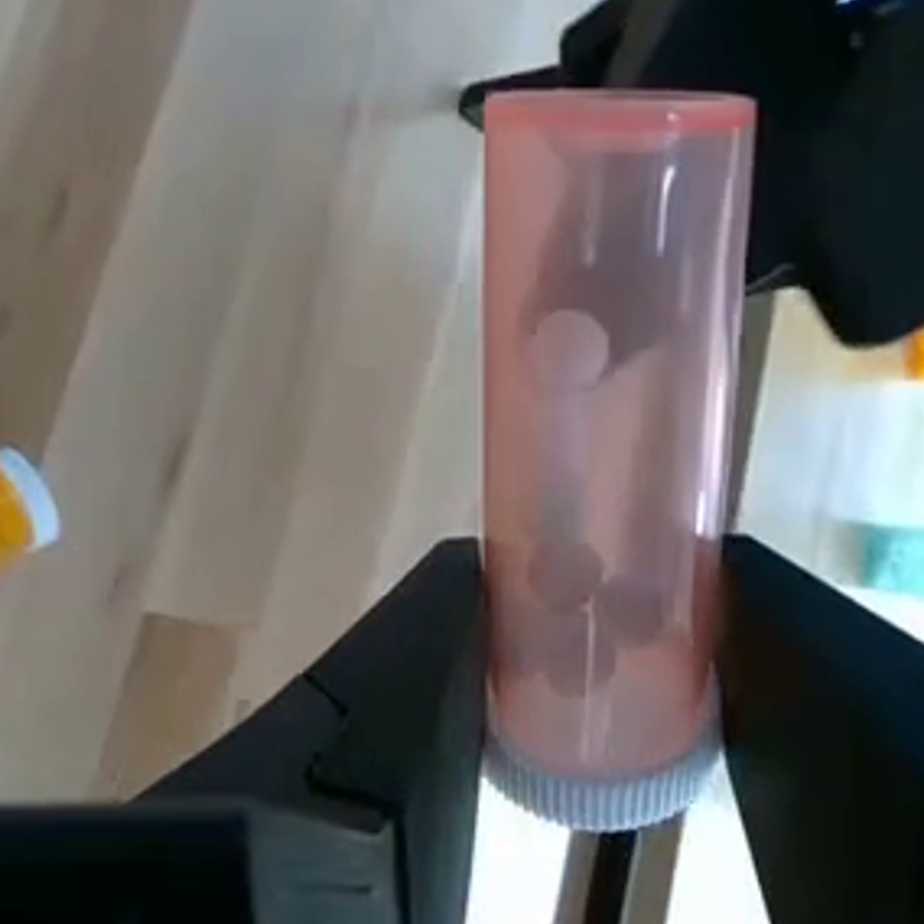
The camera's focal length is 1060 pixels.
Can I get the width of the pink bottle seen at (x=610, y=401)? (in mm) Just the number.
23
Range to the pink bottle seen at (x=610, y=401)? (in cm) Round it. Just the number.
10
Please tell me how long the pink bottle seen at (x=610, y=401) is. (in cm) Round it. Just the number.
7
